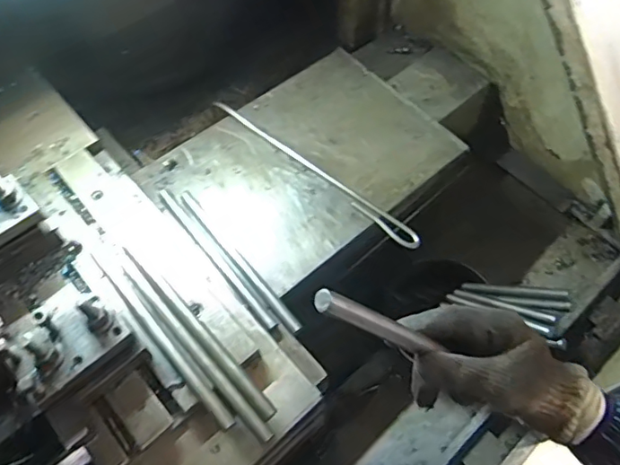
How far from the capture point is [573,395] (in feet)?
1.330

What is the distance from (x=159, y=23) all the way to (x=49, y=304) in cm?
69.4

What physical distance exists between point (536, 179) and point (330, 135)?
433mm

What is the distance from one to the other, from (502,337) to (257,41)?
3.027 ft

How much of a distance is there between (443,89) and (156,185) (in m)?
0.509

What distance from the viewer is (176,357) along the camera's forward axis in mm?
564

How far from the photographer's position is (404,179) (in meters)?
0.793

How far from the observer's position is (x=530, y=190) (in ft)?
3.342

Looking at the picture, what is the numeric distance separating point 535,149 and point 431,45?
0.278 meters

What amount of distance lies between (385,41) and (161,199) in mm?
571

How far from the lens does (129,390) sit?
565 mm

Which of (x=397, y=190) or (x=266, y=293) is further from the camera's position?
(x=397, y=190)

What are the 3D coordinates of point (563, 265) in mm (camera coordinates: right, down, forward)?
(460, 59, 979)

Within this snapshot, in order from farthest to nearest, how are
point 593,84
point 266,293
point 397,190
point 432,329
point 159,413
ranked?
1. point 397,190
2. point 266,293
3. point 159,413
4. point 432,329
5. point 593,84

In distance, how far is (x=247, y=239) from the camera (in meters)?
0.734

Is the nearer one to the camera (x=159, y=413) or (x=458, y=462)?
(x=159, y=413)

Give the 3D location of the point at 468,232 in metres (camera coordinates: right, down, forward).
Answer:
(0.318, -0.001, 1.082)

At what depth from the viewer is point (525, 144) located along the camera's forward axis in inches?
39.41

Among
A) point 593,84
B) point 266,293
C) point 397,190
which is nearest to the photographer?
point 593,84

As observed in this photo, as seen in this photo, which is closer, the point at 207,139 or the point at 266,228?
the point at 266,228

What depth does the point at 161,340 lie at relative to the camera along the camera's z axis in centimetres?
57.3

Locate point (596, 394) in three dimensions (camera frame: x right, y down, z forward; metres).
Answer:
(0.219, 0.123, 0.414)

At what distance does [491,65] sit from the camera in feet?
3.147
